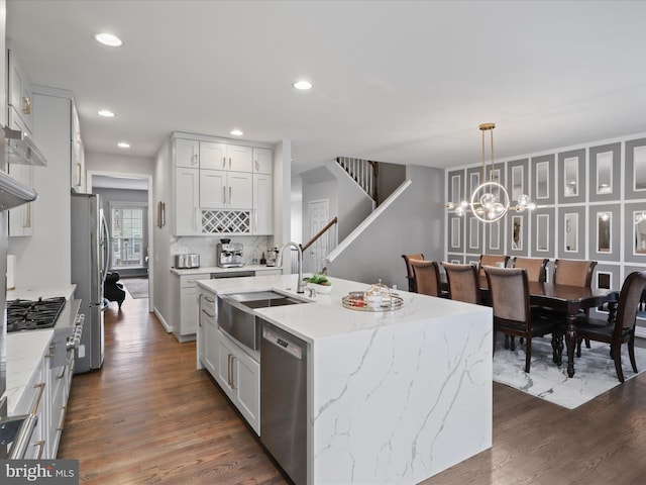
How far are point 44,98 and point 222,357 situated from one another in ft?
8.98

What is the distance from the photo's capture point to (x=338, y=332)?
183 centimetres

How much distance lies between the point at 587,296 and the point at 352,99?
9.63 ft

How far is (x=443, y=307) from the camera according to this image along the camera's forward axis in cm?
238

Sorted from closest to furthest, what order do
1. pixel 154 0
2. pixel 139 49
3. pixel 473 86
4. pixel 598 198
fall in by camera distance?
1. pixel 154 0
2. pixel 139 49
3. pixel 473 86
4. pixel 598 198

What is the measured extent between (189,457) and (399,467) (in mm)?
1259

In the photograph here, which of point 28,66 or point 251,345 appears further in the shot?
point 28,66

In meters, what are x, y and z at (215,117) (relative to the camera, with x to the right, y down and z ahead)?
(-1.18, -1.37, 4.19)

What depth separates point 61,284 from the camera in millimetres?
3400

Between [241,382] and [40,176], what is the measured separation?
8.30 ft

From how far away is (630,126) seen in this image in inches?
181

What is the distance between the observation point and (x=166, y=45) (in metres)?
2.60

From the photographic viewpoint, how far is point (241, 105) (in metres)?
3.81

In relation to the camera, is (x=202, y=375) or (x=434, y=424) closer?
(x=434, y=424)

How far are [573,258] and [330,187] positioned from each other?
427 centimetres

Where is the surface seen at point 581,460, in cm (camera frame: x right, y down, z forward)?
(155, 131, 228)

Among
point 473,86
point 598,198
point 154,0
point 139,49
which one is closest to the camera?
point 154,0

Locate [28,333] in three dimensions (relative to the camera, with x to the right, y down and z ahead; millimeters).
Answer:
(-1391, 432, 1798)

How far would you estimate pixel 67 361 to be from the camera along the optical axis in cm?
236

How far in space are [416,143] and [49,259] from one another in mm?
4595

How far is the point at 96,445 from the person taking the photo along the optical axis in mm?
2447

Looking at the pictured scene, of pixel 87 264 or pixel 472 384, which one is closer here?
pixel 472 384

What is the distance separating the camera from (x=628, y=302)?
133 inches
